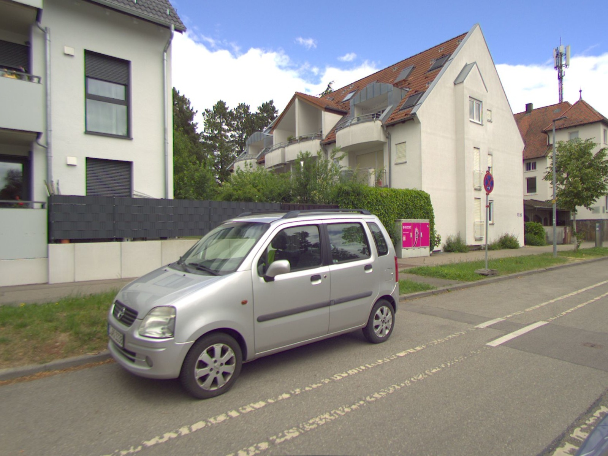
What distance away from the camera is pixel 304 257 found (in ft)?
15.6

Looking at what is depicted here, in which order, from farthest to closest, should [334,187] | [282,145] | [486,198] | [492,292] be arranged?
[282,145], [486,198], [334,187], [492,292]

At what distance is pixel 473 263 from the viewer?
12.2 metres

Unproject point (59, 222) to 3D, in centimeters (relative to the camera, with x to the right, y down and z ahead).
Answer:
(-569, -13, 901)

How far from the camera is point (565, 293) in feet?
27.0

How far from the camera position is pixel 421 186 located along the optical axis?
1816cm

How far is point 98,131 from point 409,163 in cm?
1363

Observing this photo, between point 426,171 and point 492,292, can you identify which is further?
point 426,171

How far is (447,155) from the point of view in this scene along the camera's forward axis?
1926 cm

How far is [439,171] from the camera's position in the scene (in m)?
18.9

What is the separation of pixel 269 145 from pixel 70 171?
18205 millimetres

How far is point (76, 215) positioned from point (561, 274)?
13628 mm

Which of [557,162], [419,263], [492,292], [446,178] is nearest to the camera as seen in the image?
[492,292]

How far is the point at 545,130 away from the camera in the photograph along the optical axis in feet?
127

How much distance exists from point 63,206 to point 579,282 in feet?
43.1

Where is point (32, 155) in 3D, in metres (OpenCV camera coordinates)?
(-6.78, -1.76, 9.70)

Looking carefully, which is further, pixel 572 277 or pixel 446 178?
pixel 446 178

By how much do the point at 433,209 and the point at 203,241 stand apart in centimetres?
1505

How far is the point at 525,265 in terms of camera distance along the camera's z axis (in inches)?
493

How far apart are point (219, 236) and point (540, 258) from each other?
14792mm

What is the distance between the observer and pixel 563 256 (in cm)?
1547

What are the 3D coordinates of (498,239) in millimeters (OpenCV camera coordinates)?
(11773, 675, 22400)

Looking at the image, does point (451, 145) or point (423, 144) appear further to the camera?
point (451, 145)
